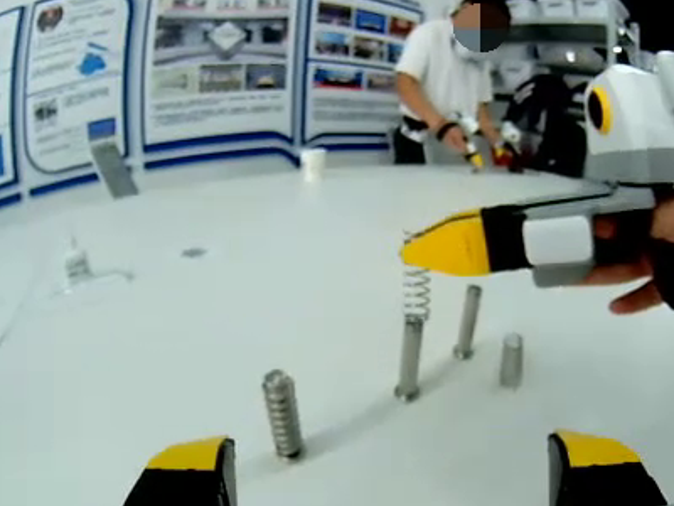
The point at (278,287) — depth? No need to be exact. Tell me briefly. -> 0.38 m, roughly.
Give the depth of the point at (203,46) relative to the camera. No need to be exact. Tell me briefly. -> The camera is 1.75 m from the point at (203,46).
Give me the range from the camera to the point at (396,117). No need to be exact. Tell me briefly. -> The depth is 2.59 m.
